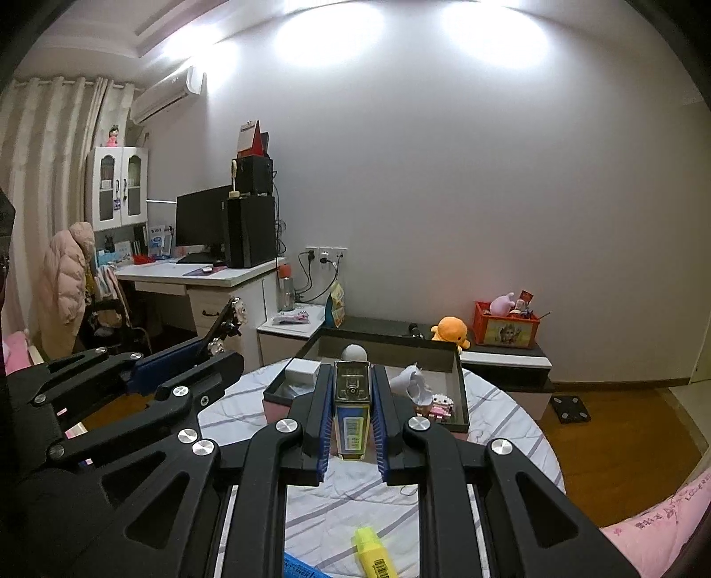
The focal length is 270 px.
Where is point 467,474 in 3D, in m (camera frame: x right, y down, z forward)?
(0.034, 0.049, 0.063)

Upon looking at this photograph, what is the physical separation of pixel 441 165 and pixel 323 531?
1471 millimetres

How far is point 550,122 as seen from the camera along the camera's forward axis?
3.091 ft

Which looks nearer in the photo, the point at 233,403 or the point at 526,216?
the point at 233,403

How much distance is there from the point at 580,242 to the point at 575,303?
1.184 feet

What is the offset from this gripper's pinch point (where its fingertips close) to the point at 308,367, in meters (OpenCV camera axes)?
(-0.066, 0.061, 0.290)

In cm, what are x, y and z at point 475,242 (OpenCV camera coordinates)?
(65.3, -32.6, 129.7)

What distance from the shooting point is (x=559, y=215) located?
1.110m

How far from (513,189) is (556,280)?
0.562 m

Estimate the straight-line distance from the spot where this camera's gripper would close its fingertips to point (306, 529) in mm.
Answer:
216

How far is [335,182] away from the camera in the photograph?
1.386 metres

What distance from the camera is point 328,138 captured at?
1312mm

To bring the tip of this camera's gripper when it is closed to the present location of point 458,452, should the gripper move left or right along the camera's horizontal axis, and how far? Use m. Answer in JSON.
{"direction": "right", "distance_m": 0.029}

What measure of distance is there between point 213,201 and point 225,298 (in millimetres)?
712

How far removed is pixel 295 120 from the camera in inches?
51.81

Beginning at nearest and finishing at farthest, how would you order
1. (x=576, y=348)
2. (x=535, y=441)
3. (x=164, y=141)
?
(x=535, y=441) < (x=576, y=348) < (x=164, y=141)

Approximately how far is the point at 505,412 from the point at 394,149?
1320mm

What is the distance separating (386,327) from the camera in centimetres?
144.4

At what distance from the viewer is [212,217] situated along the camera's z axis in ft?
4.769

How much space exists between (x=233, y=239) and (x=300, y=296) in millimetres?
541

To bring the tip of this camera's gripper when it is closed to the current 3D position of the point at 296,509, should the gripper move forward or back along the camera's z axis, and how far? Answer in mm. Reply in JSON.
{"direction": "forward", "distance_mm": 104}

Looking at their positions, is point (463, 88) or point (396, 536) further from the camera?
point (463, 88)

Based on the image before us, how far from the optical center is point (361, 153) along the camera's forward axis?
1.300 metres

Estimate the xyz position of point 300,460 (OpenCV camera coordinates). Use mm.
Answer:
(-14, 44, 68)

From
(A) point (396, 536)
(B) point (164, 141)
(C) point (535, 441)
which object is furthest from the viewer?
(B) point (164, 141)

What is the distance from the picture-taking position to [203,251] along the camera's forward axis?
163.6 centimetres

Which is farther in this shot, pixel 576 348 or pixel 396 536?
pixel 576 348
